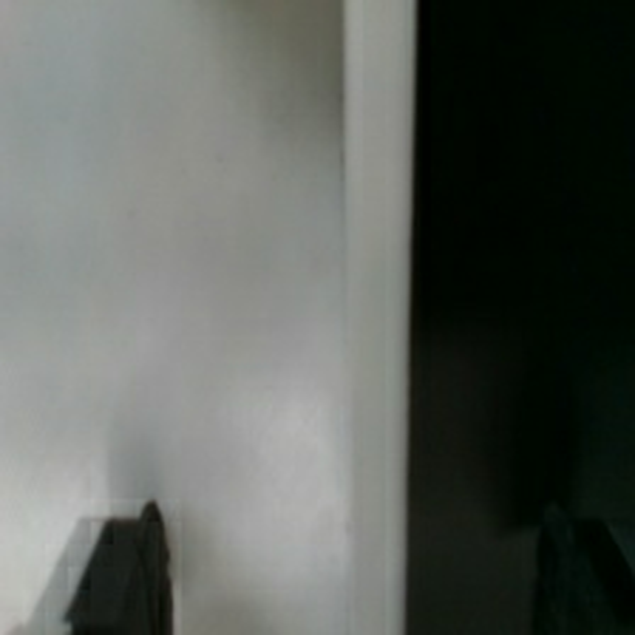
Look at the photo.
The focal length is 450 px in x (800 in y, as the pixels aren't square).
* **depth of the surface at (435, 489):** 0.092 meters
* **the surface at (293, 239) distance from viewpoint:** 0.081 meters
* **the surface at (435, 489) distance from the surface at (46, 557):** 0.082 meters
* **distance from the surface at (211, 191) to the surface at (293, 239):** 0.015 meters
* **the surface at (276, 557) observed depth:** 0.095 meters
